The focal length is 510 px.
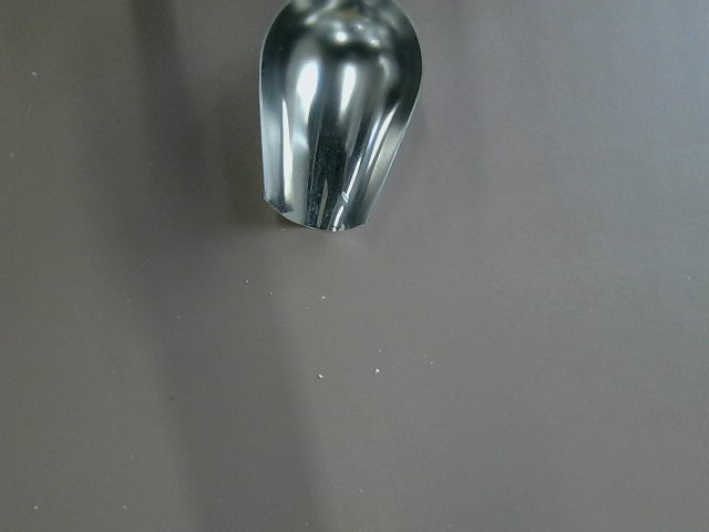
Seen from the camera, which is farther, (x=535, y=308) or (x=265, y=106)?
(x=535, y=308)

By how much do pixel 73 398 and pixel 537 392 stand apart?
0.33 m

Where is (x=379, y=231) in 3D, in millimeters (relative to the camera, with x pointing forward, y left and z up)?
(348, -16, 23)

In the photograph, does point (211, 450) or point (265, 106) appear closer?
point (265, 106)

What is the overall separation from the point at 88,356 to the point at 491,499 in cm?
30.1

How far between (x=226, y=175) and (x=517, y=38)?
0.701 ft

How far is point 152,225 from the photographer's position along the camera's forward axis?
351 millimetres

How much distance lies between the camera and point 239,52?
34.1cm

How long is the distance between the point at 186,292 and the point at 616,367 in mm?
301

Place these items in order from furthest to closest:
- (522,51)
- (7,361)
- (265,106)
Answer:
(7,361), (522,51), (265,106)

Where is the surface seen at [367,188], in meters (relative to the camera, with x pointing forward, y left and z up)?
(0.327, -0.007, 0.048)

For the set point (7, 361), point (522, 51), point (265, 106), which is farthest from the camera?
point (7, 361)

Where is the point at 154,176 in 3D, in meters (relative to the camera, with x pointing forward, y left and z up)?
(0.348, 0.137, 0.059)

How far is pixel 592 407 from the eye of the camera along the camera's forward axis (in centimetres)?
35.5

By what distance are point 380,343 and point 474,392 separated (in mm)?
74

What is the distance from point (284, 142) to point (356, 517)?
0.865 feet

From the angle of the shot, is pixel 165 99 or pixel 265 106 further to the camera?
pixel 165 99

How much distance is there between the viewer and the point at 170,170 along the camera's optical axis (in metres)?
0.35

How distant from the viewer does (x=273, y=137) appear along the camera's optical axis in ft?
1.05

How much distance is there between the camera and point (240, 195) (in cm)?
34.8

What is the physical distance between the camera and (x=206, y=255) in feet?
1.15

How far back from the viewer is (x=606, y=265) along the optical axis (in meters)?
0.35

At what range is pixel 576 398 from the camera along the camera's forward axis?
35.4 centimetres
